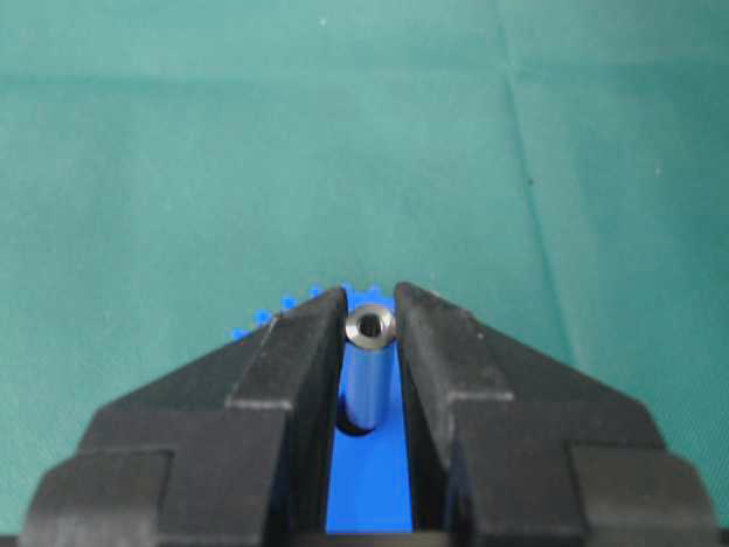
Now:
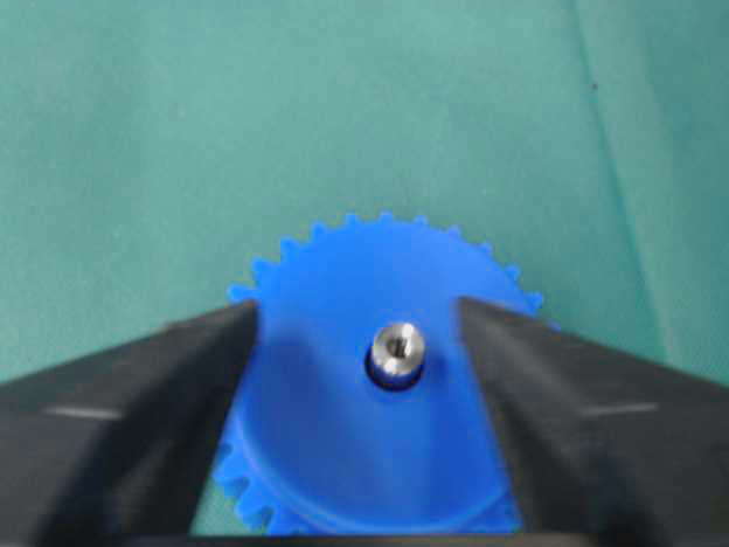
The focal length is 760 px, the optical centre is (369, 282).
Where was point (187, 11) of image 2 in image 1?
[175, 115]
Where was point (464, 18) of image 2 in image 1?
[417, 122]
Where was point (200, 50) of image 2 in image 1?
[185, 150]
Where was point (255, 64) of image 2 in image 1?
[233, 163]
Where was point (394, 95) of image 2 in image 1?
[354, 189]
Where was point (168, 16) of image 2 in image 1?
[158, 120]
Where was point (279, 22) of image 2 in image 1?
[255, 126]
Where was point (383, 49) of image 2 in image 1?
[346, 149]
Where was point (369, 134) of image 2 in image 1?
[332, 224]
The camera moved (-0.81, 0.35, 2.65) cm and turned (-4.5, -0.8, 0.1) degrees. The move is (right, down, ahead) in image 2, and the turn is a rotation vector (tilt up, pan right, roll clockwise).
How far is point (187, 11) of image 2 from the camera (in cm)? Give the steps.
Same point in image 1: (175, 115)
Lens distortion: small
Corrected for the turn = (175, 115) rotated by (4.5, 0.8, -0.1) degrees = (182, 52)
Shift in y = 52 - 11 = 41 px
Pixels from centre = 52 - 282 = -230 px
Depth = (focal length * move down - pixels from centre * move ahead) / shift = (760 * 0.35 - (-230) * 2.65) / 41 = (266 - (-609.5)) / 41 = 875.5 / 41 = 21.4 cm
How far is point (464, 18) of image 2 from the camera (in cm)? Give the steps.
Same point in image 1: (417, 122)
Lens distortion: small
Corrected for the turn = (417, 122) rotated by (4.5, 0.8, -0.1) degrees = (428, 58)
Shift in y = 58 - 18 = 40 px
Pixels from centre = 58 - 282 = -224 px
Depth = (focal length * move down - pixels from centre * move ahead) / shift = (760 * 0.35 - (-224) * 2.65) / 40 = (266 - (-593.6)) / 40 = 859.6 / 40 = 21.5 cm
